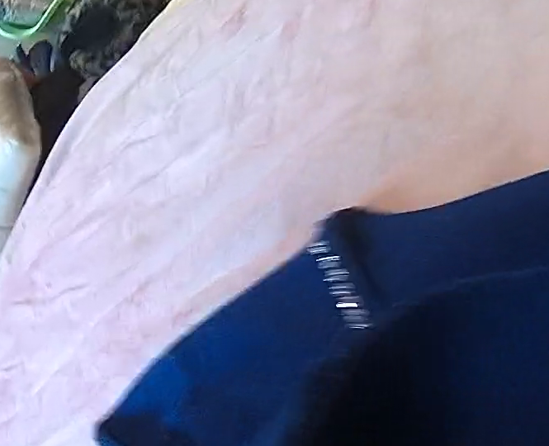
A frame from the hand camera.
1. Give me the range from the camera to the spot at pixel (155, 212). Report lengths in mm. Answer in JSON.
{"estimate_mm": 399}
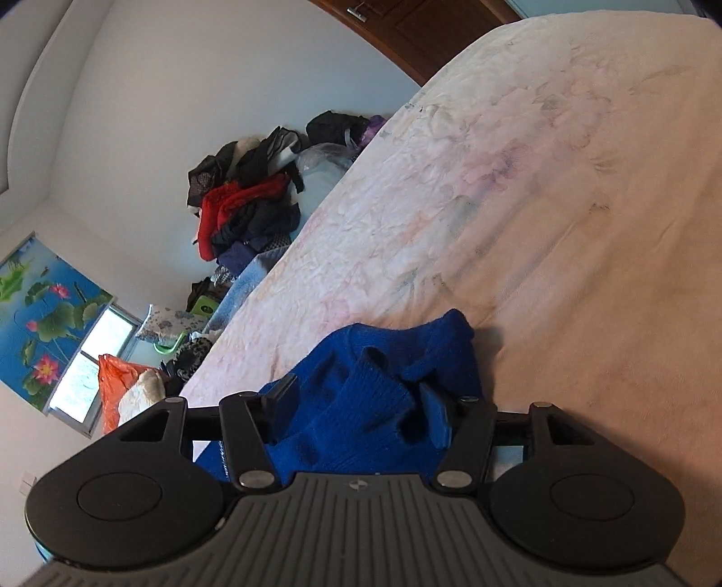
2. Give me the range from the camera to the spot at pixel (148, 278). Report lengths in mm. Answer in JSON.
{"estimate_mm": 2721}
